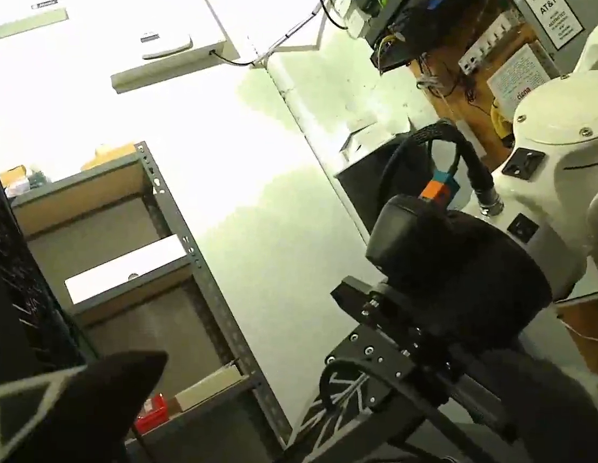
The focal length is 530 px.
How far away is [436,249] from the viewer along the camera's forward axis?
0.256 metres

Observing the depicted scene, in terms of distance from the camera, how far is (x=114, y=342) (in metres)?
1.679

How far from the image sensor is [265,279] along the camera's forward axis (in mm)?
1890

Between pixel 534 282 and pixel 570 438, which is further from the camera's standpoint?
pixel 534 282

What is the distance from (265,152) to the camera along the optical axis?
2.047 metres

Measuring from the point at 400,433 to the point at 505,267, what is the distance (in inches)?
4.08

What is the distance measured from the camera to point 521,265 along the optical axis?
0.266 metres

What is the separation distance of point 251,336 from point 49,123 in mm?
1049

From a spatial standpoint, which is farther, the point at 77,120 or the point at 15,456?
the point at 77,120

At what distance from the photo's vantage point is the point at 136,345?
1697 mm

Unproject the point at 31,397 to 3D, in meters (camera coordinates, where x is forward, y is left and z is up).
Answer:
(0.083, 0.044, -0.027)

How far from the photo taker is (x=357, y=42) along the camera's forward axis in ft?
6.136

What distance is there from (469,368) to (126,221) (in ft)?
5.588

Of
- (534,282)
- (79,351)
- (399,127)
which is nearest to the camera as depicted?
(534,282)

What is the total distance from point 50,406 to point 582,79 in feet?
1.082

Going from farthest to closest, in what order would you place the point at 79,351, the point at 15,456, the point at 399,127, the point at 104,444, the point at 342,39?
the point at 342,39
the point at 399,127
the point at 79,351
the point at 104,444
the point at 15,456

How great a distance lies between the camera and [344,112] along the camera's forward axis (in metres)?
2.049

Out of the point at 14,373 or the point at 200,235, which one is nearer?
the point at 14,373

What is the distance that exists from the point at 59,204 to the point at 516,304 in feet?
5.198

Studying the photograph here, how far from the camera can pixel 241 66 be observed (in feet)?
7.020

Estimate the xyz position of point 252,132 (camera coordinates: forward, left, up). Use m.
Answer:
(2.059, 0.186, 0.390)

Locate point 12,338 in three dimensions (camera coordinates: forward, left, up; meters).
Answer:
(0.440, 0.247, -0.092)

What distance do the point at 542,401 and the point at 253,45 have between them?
2215 millimetres
